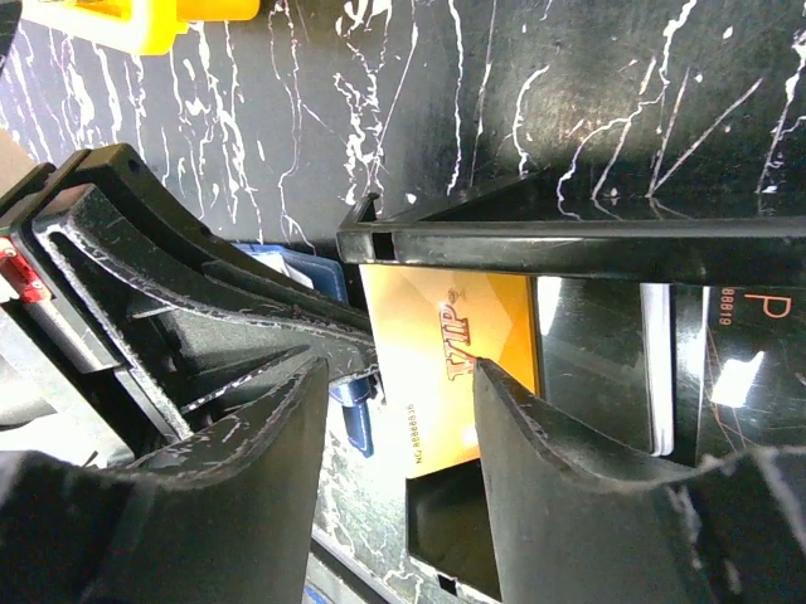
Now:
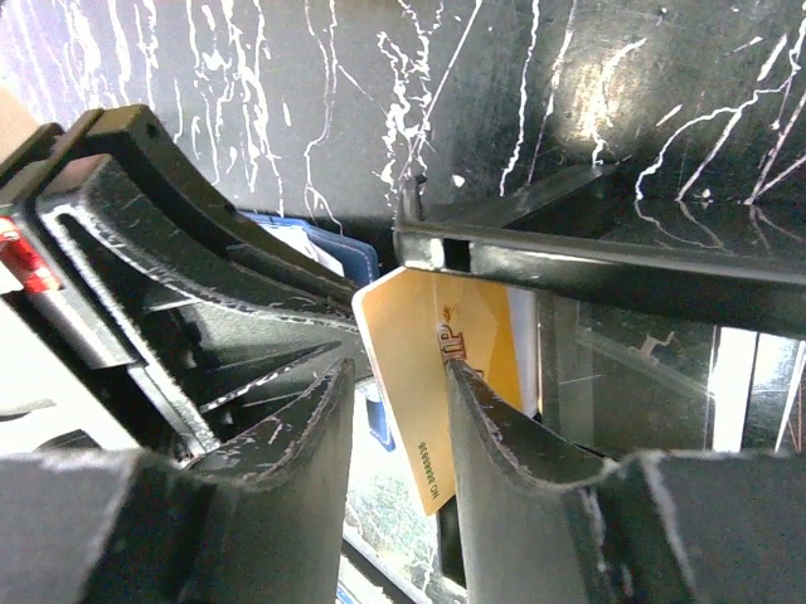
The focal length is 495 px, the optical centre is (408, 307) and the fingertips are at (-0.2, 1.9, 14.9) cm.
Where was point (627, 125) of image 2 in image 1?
[543, 138]
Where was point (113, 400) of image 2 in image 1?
[103, 403]
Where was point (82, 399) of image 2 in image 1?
[75, 402]
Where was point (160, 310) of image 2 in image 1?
[142, 317]
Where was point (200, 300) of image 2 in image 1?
[176, 306]
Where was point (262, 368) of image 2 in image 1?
[238, 371]
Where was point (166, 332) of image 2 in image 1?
[149, 340]
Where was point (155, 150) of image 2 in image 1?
[136, 181]
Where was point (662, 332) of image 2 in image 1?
[601, 329]
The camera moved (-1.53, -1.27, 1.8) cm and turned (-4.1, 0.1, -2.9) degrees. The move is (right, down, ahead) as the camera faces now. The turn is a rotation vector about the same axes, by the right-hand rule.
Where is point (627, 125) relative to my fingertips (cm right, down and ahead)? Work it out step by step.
Same point in image 1: (543, 138)
Lens distortion: small
With the camera's turn undone = (543, 138) rotated by (4.1, -0.1, 2.9) degrees = (555, 105)
Disparity in x = 555 - 627 = -72 px
Pixels from centre = 555 - 408 = 147 px
Depth = (focal length * move right - pixels from centre * move ahead) / disparity = (495 * (-1.53) - 147 * 1.8) / (-72) = (-757.35 - 264.6) / (-72) = -1021.95 / (-72) = 14.2 cm
Right of the camera = (x - centre x) * depth / focal length = (627 - 408) * 14.2 / 495 = 6.3 cm
Down from the camera = (y - centre y) * depth / focal length = (125 - 307) * 14.2 / 495 = -5.2 cm
Offset = (right, down, depth) - fingertips = (6.3, -5.2, 14.2) - (-0.2, 1.9, 14.9) = (6.5, -7.1, -0.7) cm
Between the fingers? no
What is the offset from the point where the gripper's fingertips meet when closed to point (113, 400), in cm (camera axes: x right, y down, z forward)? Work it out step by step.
Same point in image 1: (103, 403)
Lens distortion: small
With the camera's turn undone = (103, 403) rotated by (4.1, -0.1, 2.9) degrees = (101, 351)
Disparity in y = 351 - 400 = -49 px
Pixels from centre = 351 - 307 = 44 px
Depth = (focal length * move down - pixels from centre * move ahead) / disparity = (495 * (-1.27) - 44 * 1.8) / (-49) = (-628.65 - 79.2) / (-49) = -707.85 / (-49) = 14.4 cm
Right of the camera ≈ -8.7 cm
Down from the camera ≈ 2.8 cm
Offset = (right, down, depth) - fingertips = (-8.7, 2.8, 14.4) - (-0.2, 1.9, 14.9) = (-8.5, 0.9, -0.5) cm
Between the fingers? no
